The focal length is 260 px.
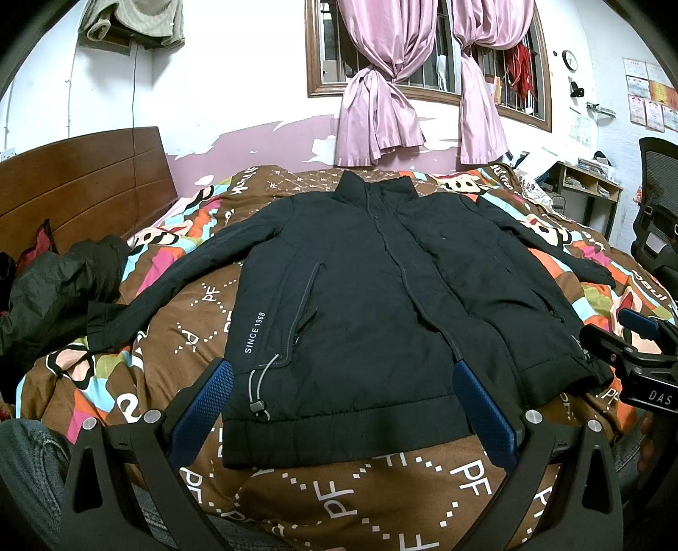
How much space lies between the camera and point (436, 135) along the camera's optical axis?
124.5 cm

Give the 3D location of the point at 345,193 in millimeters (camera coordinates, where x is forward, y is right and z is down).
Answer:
(642, 12, -237)

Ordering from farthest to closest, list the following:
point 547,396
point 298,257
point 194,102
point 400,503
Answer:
point 194,102 > point 298,257 > point 547,396 > point 400,503

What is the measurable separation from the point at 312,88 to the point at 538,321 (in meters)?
1.393

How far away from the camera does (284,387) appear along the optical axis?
0.192 metres

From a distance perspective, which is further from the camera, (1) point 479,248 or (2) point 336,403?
(1) point 479,248

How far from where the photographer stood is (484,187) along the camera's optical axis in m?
1.103

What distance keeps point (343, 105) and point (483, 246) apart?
43.67 inches

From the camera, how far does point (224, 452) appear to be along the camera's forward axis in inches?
6.27

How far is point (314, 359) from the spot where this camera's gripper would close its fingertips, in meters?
0.086

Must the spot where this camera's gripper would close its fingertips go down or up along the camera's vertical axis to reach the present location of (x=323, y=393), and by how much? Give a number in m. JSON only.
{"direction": "down", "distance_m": 0.047}

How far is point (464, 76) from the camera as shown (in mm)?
1021

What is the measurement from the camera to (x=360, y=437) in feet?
0.533

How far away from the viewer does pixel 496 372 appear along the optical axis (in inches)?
7.39

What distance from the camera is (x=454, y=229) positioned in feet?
1.545

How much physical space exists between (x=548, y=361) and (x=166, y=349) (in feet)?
1.433

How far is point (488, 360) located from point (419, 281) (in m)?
0.157

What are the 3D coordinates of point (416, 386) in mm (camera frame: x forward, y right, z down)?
(186, 58, 78)

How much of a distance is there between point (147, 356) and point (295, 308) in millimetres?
220

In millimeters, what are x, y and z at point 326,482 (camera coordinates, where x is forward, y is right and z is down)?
(140, -10, 133)

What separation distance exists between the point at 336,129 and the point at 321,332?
1299 mm

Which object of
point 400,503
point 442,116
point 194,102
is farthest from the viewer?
point 442,116

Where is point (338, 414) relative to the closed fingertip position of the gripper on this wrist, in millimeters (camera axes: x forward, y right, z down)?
(44, -1, 59)

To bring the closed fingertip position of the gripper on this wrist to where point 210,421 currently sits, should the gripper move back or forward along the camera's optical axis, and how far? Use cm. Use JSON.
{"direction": "back", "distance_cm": 4.7}

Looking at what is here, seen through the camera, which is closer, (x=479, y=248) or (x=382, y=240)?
(x=479, y=248)

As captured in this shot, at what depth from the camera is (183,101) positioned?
0.953 meters
